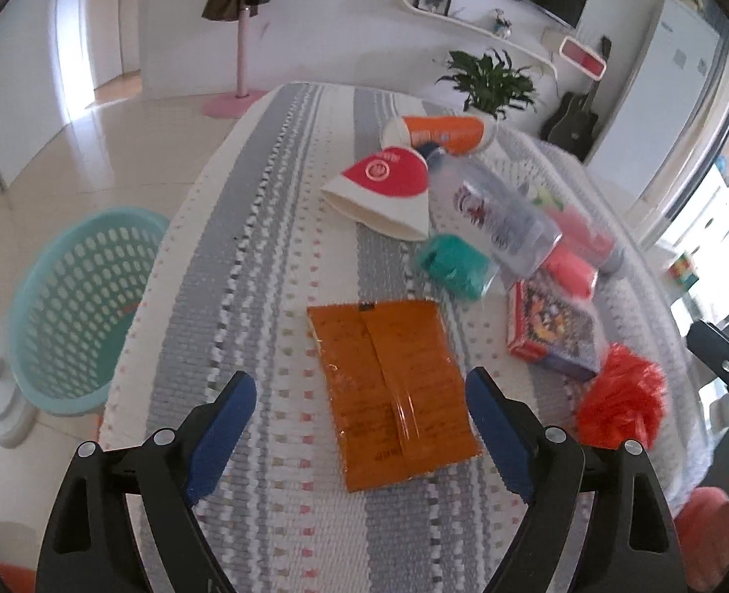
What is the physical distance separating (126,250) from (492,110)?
61.57 inches

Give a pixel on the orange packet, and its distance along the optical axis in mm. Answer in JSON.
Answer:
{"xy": [390, 386], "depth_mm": 162}

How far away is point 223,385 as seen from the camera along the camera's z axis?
15.1 cm

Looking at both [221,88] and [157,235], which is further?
[221,88]

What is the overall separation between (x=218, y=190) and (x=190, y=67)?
1.643 meters

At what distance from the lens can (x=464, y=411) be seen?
0.520 feet

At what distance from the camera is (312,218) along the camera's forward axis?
0.784ft

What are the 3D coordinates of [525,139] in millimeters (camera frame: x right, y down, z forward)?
(321, -311, 489)

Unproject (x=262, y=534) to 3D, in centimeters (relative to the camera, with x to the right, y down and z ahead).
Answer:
(-5.0, 11.9, 11.2)

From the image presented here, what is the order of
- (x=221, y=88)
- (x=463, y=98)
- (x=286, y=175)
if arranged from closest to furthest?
(x=286, y=175), (x=221, y=88), (x=463, y=98)

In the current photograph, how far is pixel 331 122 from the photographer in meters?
0.349

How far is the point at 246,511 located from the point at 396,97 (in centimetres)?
57.9

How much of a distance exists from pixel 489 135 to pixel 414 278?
0.209 m

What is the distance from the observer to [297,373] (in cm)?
16.6

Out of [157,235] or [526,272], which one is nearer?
[526,272]

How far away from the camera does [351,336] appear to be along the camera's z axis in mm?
177

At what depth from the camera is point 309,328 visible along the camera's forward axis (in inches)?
7.22

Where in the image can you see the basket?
(79,307)

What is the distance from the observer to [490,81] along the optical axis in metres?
1.086
